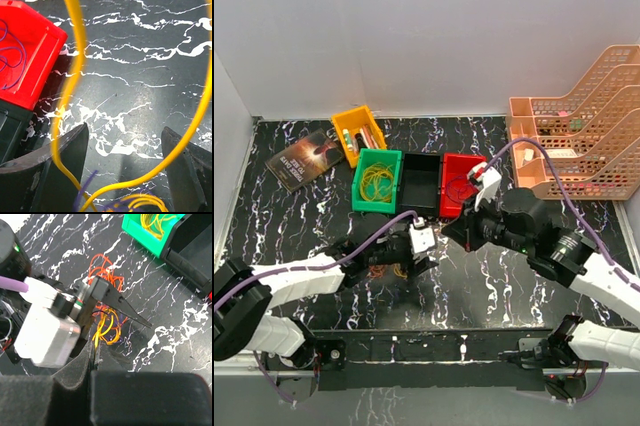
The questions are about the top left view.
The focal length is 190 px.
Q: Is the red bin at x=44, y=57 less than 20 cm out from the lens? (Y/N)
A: N.
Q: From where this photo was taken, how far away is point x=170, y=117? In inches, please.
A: Roughly 9.0 in.
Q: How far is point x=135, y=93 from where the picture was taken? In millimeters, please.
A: Roughly 251 mm.
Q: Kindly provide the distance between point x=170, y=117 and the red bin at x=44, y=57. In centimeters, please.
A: Roughly 18.2 cm.
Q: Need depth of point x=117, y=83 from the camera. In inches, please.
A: Roughly 10.4 in.
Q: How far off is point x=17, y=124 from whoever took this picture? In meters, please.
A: Roughly 0.246 m.
